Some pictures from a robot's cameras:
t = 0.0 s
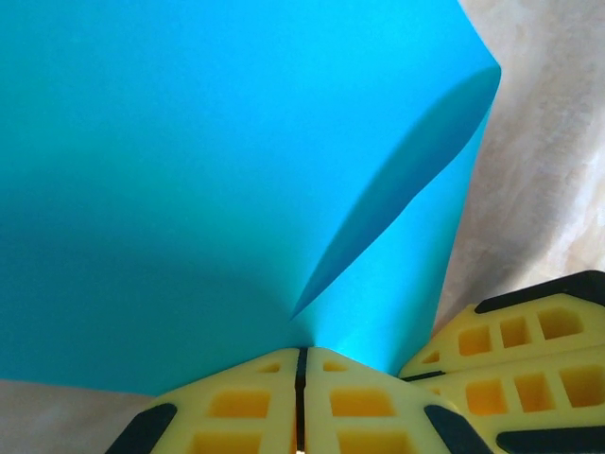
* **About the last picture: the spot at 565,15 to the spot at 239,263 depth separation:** 1.5 in.
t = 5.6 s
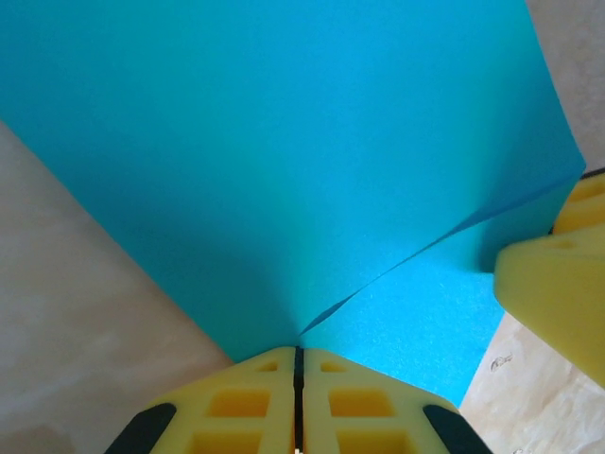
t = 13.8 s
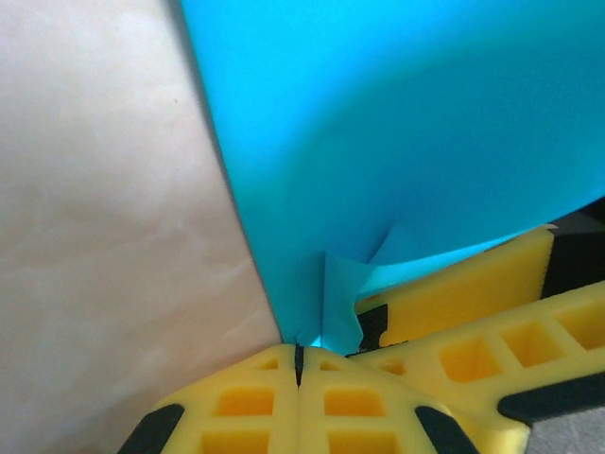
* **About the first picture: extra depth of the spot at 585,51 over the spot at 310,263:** 1.7 in.
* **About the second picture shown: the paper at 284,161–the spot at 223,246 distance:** 0.9 in.
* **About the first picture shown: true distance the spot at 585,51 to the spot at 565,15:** 0.9 in.
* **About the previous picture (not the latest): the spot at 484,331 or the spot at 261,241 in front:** The spot at 261,241.
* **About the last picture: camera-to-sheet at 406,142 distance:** 3.6 in.
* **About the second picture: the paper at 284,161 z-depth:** 3.1 in.
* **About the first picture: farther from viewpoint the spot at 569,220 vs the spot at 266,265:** The spot at 569,220.
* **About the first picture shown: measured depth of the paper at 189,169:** 2.4 in.
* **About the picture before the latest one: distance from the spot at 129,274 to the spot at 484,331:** 4.8 in.
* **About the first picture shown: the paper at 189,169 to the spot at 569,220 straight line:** 7.2 in.
